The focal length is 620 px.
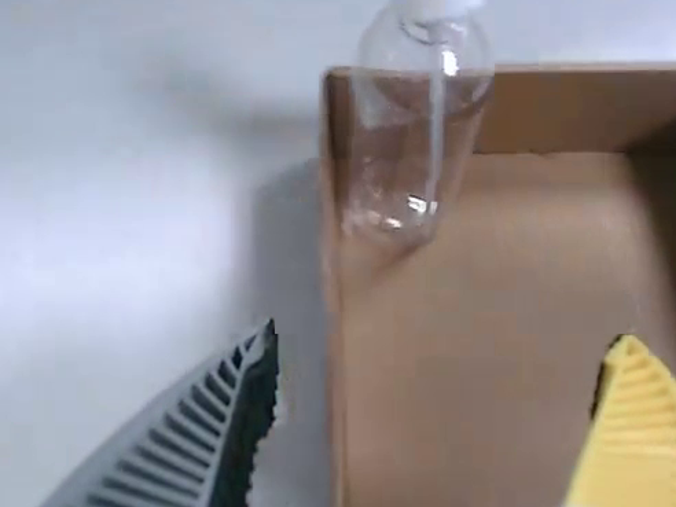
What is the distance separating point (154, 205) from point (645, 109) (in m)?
0.20

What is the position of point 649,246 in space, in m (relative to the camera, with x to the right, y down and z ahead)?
(0.125, -0.003, 0.253)

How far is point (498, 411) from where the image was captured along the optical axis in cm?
22.6

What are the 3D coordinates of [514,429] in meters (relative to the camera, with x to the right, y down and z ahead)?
(0.062, 0.061, 0.223)

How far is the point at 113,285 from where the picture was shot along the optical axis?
0.24m

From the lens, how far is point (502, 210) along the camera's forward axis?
0.26 m

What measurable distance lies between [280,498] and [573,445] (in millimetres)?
102

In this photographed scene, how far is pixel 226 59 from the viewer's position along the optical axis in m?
0.28

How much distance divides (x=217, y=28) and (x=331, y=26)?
0.178 ft

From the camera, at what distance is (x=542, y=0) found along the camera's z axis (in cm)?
30.5

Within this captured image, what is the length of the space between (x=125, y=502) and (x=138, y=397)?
0.15m

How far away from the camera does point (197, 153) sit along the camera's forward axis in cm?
26.3

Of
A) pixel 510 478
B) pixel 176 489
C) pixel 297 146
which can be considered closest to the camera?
pixel 176 489

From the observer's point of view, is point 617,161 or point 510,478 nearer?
point 510,478

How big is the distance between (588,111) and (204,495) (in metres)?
0.22

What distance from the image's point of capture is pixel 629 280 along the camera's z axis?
0.812 feet

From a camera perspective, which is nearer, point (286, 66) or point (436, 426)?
point (436, 426)

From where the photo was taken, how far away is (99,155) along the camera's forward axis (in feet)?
0.85

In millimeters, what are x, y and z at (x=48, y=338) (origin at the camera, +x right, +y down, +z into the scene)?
(-108, 32, 230)

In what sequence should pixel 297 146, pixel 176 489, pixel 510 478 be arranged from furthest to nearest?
pixel 297 146 → pixel 510 478 → pixel 176 489

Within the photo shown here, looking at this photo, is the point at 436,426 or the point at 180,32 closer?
the point at 436,426

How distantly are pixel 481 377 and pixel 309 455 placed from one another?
0.223ft

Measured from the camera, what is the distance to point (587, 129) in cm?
25.9
